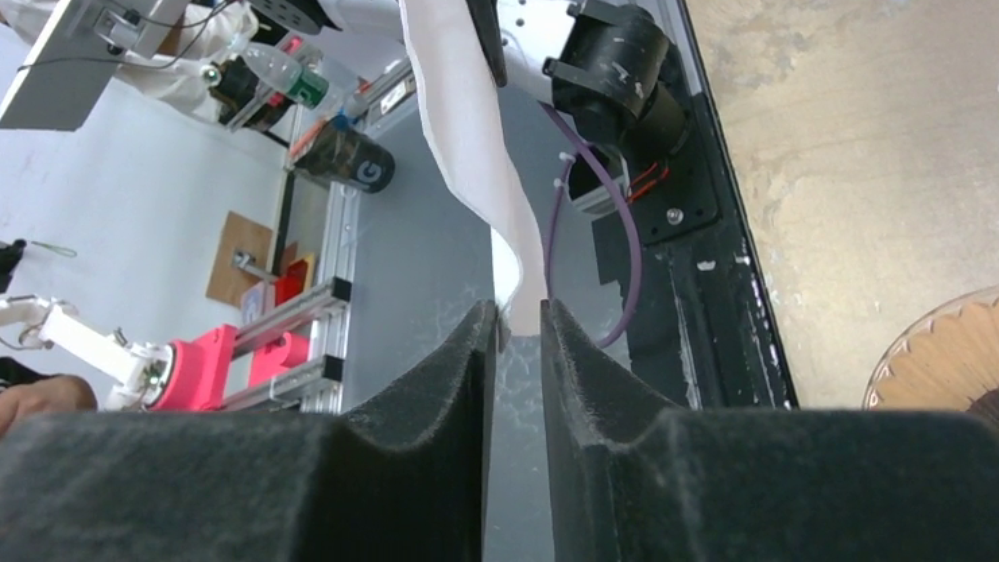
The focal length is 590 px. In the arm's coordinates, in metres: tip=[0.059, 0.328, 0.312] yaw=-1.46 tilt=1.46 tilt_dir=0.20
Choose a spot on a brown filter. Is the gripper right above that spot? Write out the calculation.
Brown filter: pixel (986, 360)
Where the gripper would land: (849, 467)
Offset right in the picture ~ 0.086 m
Offset up in the picture ~ 0.008 m
Picture right, in the arm's axes = (cos(yaw), sin(yaw)) = (cos(-1.46), sin(-1.46)) = (0.111, -0.994)
Picture up, in the arm's axes = (-sin(yaw), cos(yaw)) = (0.994, 0.111)
Move = offset right * picture right + offset up * picture up = 0.086 * (0.111, -0.994) + 0.008 * (0.994, 0.111) = (0.017, -0.085) m
Goal = tip + move = (0.059, 0.328) + (0.017, -0.085) = (0.076, 0.243) m
Distance to move = sqrt(0.017**2 + (-0.085)**2) = 0.087 m
Lined up (within 0.02 m)? 0.087 >= 0.02, so no
